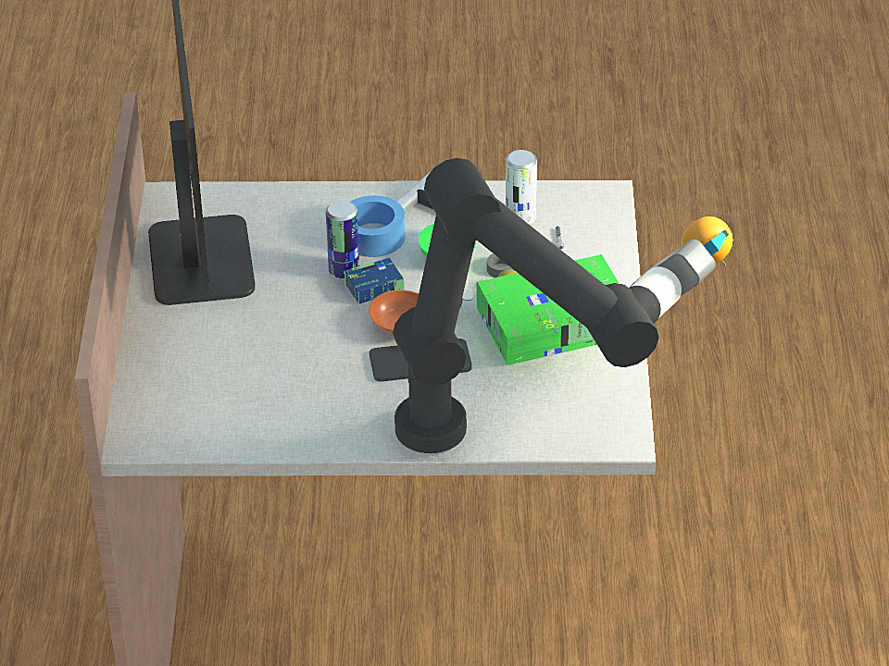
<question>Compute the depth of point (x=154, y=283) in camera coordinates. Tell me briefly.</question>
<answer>4.25 metres from the camera.</answer>
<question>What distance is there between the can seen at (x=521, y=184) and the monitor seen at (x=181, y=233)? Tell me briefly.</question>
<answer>About 0.59 metres.</answer>
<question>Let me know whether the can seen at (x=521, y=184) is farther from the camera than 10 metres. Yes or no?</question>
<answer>no</answer>
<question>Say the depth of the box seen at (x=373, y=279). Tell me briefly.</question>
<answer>Approximately 4.22 metres.</answer>
